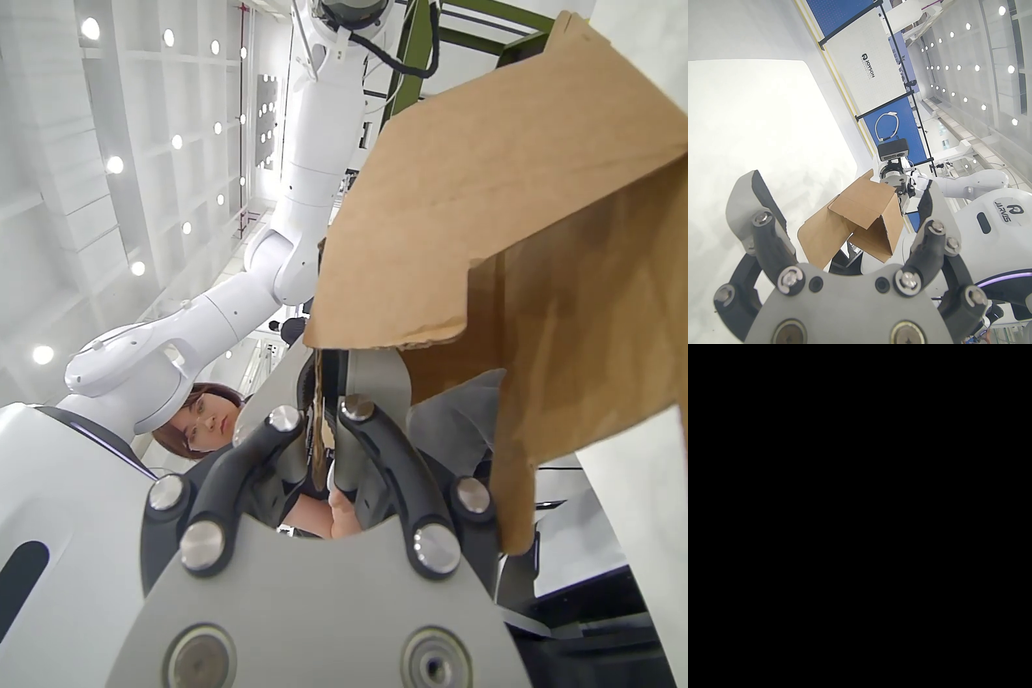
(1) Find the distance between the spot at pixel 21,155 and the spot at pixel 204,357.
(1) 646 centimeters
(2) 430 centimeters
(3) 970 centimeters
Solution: 2
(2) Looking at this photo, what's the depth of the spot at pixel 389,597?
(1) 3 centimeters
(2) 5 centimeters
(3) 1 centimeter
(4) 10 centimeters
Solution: 2
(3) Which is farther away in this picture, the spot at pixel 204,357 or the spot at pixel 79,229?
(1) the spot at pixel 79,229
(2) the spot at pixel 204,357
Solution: 1
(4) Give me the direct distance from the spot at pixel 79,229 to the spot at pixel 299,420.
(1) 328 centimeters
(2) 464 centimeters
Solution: 2
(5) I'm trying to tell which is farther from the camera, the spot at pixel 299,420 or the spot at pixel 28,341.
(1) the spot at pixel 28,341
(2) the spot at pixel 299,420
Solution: 1
